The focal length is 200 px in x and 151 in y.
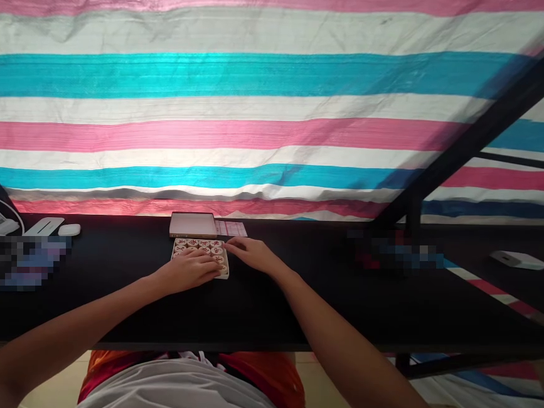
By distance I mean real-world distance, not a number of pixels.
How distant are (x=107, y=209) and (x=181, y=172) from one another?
28.2cm

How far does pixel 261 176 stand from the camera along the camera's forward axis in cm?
57.0

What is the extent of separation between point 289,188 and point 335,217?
27.0 cm

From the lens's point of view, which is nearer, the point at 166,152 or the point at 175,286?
the point at 175,286

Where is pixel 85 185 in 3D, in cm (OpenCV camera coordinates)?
(-44.7, -7.0, 37.2)

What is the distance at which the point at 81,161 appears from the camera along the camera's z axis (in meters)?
0.321

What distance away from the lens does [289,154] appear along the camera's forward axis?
563mm

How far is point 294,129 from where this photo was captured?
0.497 meters

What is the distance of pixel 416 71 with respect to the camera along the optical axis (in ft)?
1.699

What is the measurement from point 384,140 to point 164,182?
0.495m

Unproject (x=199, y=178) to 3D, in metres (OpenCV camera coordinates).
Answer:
(-0.171, -0.090, 0.491)

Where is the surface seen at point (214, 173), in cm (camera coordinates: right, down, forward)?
(-13.3, -10.4, 50.1)

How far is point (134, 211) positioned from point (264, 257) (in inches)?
15.47

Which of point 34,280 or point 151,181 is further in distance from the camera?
point 151,181

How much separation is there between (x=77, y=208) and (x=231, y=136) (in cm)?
50.1

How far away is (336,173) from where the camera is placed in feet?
2.002

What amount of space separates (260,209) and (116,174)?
426mm

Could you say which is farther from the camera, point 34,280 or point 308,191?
point 308,191

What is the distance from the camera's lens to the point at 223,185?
1.758 ft

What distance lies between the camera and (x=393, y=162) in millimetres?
641

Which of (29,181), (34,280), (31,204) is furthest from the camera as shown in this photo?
(31,204)

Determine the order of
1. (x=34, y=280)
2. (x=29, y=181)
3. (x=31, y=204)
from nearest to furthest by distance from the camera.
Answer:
(x=34, y=280), (x=29, y=181), (x=31, y=204)

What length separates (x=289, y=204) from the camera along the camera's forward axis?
2.166 ft
